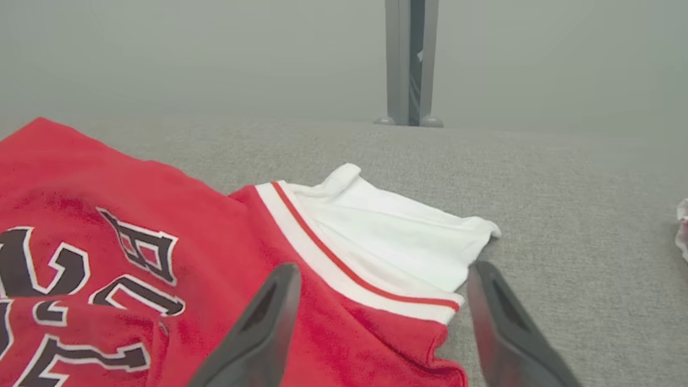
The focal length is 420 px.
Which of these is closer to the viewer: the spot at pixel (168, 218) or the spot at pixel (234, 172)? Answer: Closer: the spot at pixel (168, 218)
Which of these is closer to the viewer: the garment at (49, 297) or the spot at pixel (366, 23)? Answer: Closer: the garment at (49, 297)
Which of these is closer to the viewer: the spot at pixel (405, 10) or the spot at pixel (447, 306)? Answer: Closer: the spot at pixel (447, 306)
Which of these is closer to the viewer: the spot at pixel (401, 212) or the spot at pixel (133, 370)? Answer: Closer: the spot at pixel (133, 370)
